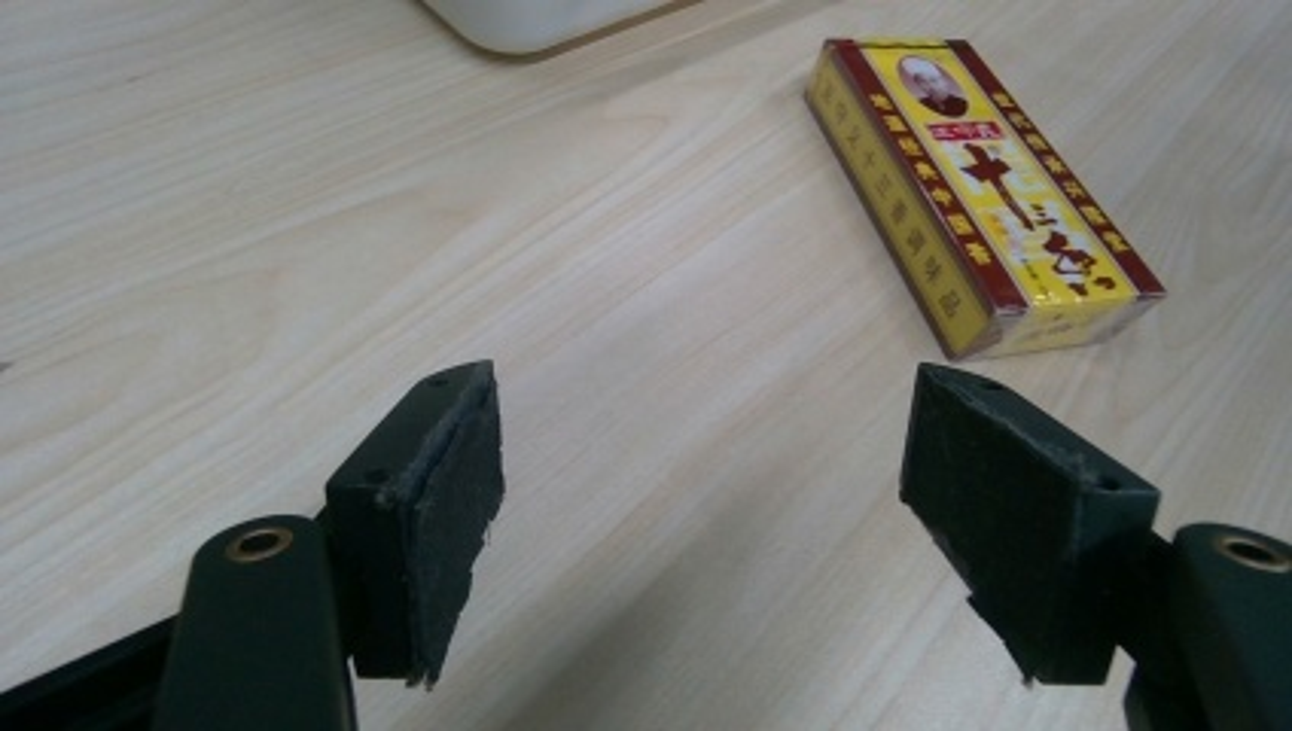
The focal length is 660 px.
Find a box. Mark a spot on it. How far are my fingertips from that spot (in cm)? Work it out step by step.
Where the fingertips would meet: at (702, 409), depth ≈ 11.4 cm
Box: at (1028, 278), depth ≈ 17.6 cm
Forward = object depth - fingertip depth = 17.6 - 11.4 = 6.2 cm
Right of the fingertips ≈ 9.3 cm
Down from the fingertips ≈ -3.1 cm
Straight-line distance = √(forward² + right² + down²) = √(6.2² + 9.3² + (-3.1)²) = 11.6 cm
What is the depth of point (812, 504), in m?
0.16
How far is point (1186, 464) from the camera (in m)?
0.18
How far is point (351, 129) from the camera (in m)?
0.20
